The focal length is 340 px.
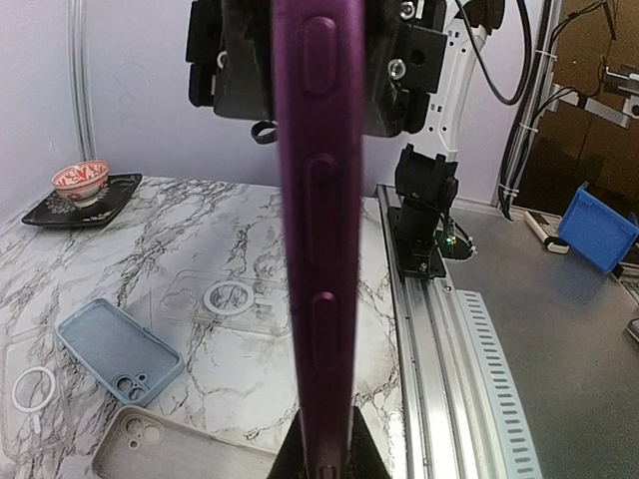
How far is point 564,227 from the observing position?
55.7cm

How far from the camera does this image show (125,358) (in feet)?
0.91

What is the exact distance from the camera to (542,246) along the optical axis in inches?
22.39

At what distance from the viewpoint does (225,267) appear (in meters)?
0.42

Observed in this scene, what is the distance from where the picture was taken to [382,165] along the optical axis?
0.69 m

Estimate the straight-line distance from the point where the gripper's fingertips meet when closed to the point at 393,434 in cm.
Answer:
20.1

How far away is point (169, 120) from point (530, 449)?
32.93 inches

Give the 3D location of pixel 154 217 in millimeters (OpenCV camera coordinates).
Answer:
(-284, -49, 509)

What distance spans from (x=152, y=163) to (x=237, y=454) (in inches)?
27.76

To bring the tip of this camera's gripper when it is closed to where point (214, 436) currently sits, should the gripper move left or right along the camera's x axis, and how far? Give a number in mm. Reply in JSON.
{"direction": "left", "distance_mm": 90}

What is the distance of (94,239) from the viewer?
437mm

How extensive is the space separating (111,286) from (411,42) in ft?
1.35

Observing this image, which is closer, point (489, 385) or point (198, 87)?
point (198, 87)

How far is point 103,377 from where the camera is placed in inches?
10.03

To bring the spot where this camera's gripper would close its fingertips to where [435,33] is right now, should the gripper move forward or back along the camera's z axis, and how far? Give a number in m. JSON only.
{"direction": "forward", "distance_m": 0.025}

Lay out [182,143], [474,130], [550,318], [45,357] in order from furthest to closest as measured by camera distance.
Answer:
[182,143] → [474,130] → [550,318] → [45,357]

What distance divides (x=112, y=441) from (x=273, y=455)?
0.14 metres

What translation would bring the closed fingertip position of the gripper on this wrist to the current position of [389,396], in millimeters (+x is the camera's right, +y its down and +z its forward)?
(58, 85, 193)

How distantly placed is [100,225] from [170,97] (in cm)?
33.5

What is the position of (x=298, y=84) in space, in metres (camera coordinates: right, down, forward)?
(-0.003, -0.019, 0.037)

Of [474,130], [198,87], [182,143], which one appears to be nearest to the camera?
[198,87]

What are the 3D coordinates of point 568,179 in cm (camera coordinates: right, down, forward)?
(185.5, -51.5, 208.4)

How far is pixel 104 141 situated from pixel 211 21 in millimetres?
794

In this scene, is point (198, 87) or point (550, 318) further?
point (550, 318)

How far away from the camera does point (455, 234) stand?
1.849ft

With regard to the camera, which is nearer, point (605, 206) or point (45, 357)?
point (45, 357)

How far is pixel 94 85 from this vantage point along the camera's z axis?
2.023ft
